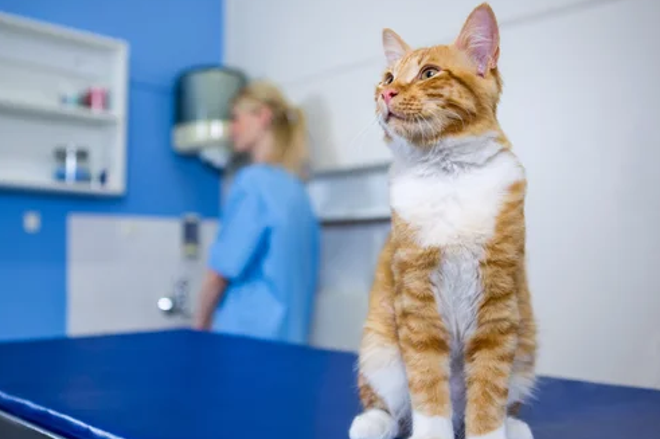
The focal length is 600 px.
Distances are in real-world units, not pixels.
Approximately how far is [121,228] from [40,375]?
5.41 ft

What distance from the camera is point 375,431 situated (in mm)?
641

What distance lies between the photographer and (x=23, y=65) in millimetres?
2310

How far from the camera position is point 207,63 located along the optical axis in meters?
2.97

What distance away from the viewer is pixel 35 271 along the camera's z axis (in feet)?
7.73

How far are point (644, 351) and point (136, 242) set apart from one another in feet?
6.60

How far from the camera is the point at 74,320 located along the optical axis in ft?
8.00

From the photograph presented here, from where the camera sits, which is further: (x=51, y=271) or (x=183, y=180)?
(x=183, y=180)

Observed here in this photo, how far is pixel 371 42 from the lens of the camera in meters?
2.18

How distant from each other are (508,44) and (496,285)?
130cm

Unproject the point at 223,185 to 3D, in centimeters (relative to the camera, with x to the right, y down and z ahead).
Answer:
(-53, -17, 299)

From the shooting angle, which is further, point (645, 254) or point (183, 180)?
point (183, 180)

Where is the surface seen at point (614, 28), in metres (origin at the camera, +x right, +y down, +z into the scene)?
(0.72, -0.48, 1.54)

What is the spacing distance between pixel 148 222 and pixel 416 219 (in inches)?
89.7

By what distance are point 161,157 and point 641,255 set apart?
2053 millimetres

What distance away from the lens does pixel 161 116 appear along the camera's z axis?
2786 mm

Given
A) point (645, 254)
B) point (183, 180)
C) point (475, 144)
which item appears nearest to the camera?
point (475, 144)

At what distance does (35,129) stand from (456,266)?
7.30 feet

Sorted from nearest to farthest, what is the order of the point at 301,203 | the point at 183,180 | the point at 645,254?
the point at 645,254 < the point at 301,203 < the point at 183,180

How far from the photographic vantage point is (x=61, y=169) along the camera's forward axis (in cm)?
234

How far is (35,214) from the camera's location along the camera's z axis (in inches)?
92.8

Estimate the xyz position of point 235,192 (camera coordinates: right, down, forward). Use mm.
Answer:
(-320, -91, 2033)

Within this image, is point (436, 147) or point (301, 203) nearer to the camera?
point (436, 147)
